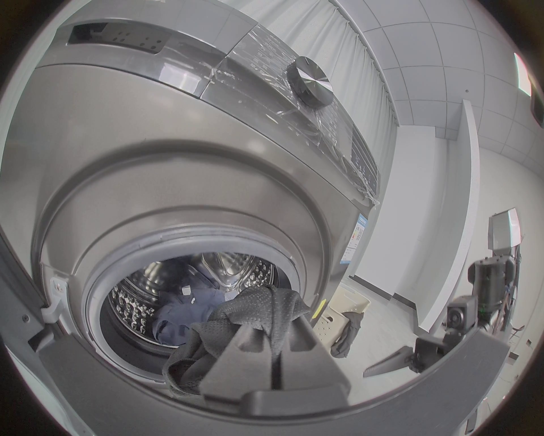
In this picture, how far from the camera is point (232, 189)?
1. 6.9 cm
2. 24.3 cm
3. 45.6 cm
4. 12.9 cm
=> 4
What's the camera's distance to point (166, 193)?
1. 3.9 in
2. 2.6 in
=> 1
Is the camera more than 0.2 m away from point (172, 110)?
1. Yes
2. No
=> 2
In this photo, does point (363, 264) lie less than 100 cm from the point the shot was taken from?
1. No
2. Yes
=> 1
